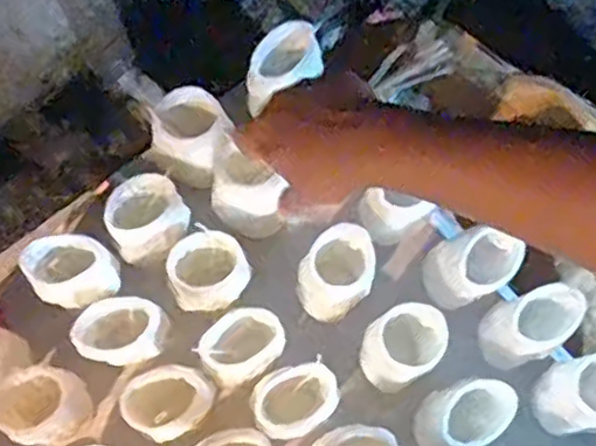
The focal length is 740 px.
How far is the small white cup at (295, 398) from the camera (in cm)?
70.2
